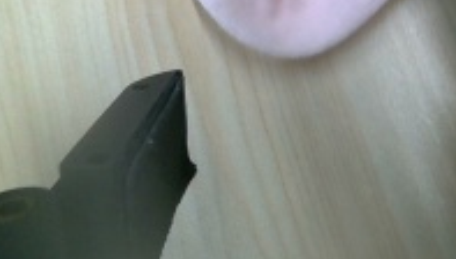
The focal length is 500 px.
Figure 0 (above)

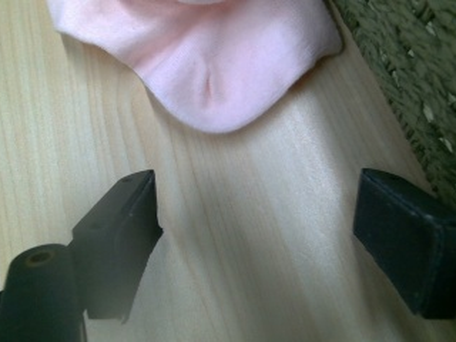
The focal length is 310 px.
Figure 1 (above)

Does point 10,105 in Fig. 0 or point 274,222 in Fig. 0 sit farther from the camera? Point 10,105 in Fig. 0
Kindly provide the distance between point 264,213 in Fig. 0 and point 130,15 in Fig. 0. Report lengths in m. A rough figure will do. 0.07m
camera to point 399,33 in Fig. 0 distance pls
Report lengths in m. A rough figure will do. 0.13m
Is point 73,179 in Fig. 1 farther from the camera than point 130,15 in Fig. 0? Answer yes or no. No
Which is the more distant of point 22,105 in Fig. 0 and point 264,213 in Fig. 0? Point 22,105 in Fig. 0
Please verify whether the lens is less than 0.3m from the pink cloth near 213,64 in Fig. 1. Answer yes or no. Yes
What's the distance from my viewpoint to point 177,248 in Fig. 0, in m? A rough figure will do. 0.14m
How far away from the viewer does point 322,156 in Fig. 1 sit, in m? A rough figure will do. 0.11m
